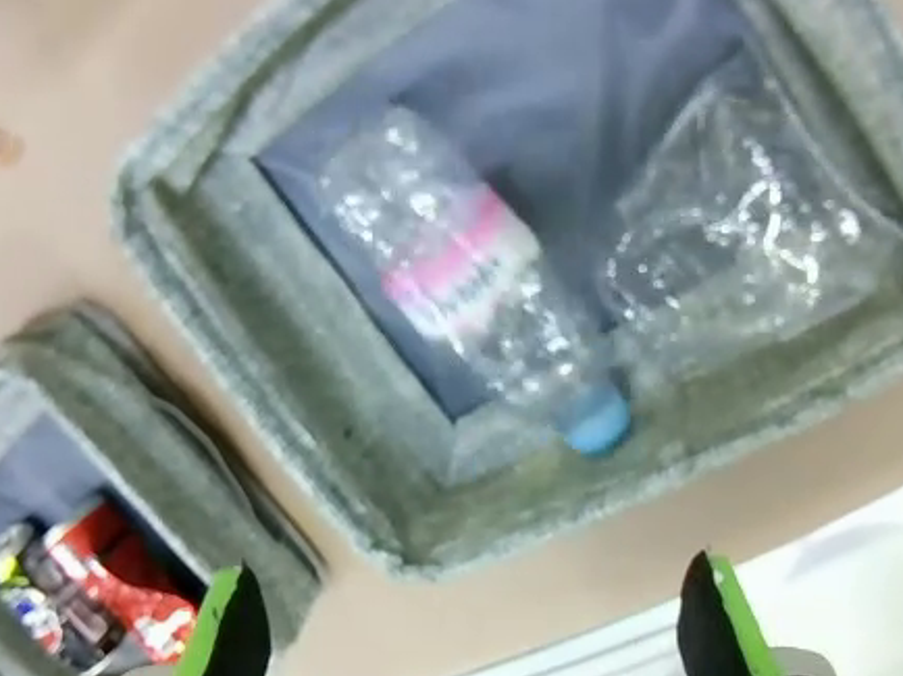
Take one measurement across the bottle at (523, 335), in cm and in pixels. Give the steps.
Physical size ~ 17.1 cm
Edges: (348, 142), (621, 442)
Size in the image = sqrt((621 - 348)**2 + (442 - 142)**2) = 406 px
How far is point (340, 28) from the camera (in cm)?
28.8
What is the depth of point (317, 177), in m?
0.331
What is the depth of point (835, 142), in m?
0.266
